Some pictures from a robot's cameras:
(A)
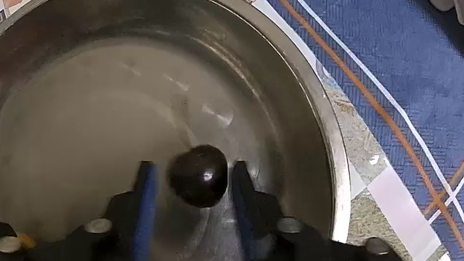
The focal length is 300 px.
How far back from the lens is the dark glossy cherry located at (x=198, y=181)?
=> around 112 millimeters
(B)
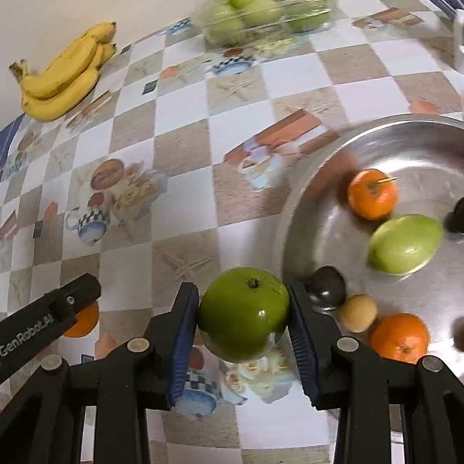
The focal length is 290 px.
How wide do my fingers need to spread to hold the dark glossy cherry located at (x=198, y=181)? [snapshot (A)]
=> around 25 millimeters
